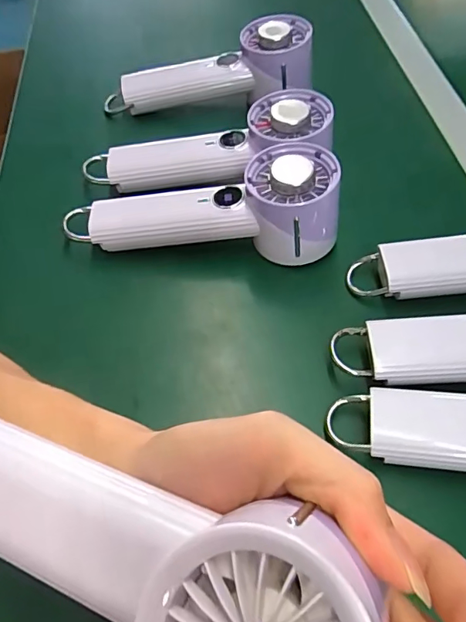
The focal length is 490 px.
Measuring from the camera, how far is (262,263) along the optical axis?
36.5 cm

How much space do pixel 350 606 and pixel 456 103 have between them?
29.48 inches

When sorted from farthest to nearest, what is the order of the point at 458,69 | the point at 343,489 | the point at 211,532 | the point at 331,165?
1. the point at 458,69
2. the point at 331,165
3. the point at 343,489
4. the point at 211,532

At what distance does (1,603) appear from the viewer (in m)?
0.270

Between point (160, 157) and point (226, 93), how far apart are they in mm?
118

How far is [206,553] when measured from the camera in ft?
0.425

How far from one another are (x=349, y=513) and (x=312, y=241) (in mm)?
227

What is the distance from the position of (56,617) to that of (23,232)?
26.1 centimetres

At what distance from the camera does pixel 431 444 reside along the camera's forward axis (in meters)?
0.253

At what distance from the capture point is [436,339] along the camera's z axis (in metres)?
0.291

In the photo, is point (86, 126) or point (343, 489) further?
point (86, 126)

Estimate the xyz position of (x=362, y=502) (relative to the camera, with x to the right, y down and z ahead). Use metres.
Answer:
(0.038, 0.057, 0.145)

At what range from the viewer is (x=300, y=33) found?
452 mm

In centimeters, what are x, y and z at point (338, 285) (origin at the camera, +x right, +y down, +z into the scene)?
(7.6, -1.9, 35.6)

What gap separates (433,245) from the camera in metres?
0.338

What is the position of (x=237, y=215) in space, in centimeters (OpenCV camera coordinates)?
(0.3, -6.6, 33.8)

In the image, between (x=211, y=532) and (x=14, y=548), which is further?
(x=14, y=548)

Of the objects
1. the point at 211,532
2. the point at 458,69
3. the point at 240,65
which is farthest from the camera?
the point at 458,69

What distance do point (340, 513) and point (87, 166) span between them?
1.134 ft

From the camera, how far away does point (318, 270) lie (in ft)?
1.188

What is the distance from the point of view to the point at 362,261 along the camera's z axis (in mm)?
353
